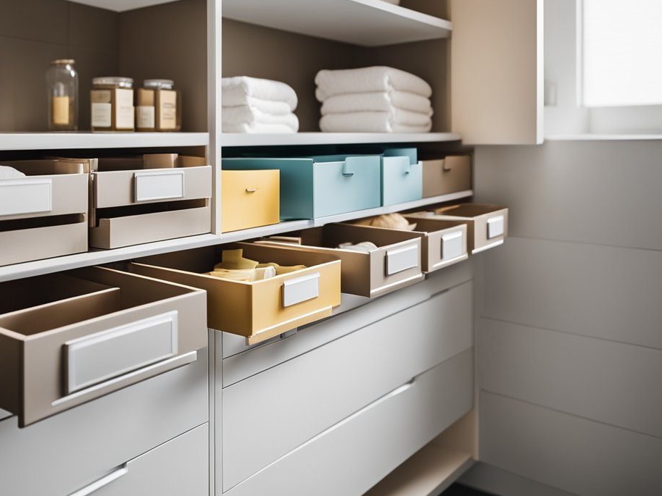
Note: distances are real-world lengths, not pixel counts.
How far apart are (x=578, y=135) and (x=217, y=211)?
1.28 m

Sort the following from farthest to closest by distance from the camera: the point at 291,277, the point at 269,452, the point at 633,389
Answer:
the point at 633,389 > the point at 269,452 > the point at 291,277

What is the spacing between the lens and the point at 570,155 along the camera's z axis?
206 cm

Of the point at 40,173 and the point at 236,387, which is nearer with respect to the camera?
the point at 40,173

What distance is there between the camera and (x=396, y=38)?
84.9 inches

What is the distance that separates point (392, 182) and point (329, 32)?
630 millimetres

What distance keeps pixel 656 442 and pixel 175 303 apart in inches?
65.0

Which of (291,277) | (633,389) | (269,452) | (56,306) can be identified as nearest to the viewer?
(56,306)

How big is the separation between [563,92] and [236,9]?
3.74 feet

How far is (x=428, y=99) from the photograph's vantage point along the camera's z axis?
2.12m

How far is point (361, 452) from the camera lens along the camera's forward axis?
5.83 feet

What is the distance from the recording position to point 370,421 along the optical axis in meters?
1.80

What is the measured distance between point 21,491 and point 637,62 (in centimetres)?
204

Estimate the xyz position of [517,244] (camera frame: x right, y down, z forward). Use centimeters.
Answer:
(61, -1, 220)

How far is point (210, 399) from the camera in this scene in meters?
1.32

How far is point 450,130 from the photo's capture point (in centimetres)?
216

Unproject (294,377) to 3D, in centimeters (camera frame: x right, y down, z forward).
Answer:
(-8, 29, 151)

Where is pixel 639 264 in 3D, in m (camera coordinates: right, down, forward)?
(0.90, 0.05, 1.99)

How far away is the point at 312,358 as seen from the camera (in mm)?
1553

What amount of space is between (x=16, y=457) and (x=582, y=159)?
173 cm

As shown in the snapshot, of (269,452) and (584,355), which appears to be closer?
(269,452)

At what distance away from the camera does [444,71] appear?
7.07ft

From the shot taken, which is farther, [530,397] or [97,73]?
[530,397]
